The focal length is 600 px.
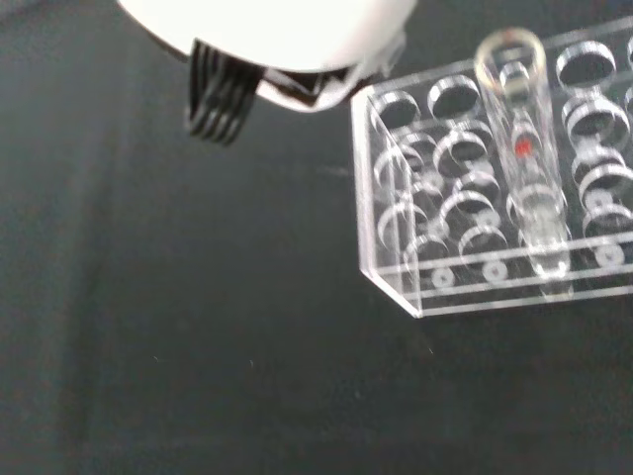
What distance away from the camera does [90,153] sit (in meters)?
0.424

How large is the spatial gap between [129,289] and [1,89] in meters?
0.238

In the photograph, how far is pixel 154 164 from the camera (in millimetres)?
396

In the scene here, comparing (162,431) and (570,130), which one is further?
(162,431)

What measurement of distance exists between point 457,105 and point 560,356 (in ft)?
0.442

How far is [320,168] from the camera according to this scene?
1.123ft

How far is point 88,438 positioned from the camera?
1.145ft

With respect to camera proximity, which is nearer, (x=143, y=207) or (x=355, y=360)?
(x=355, y=360)

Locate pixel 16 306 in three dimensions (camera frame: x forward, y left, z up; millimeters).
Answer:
(406, 202, -45)

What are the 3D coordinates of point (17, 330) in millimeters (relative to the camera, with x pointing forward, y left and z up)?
(399, 197, -60)

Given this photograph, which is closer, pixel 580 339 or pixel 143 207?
pixel 580 339

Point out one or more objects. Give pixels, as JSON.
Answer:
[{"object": "tube", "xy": [522, 158]}]

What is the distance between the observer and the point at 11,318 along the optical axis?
1.327 feet

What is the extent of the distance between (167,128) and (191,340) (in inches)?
5.76

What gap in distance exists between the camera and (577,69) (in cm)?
29.6

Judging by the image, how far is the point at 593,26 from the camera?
0.988 ft

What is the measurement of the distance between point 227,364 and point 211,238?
7.6 centimetres

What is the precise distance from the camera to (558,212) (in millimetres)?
267
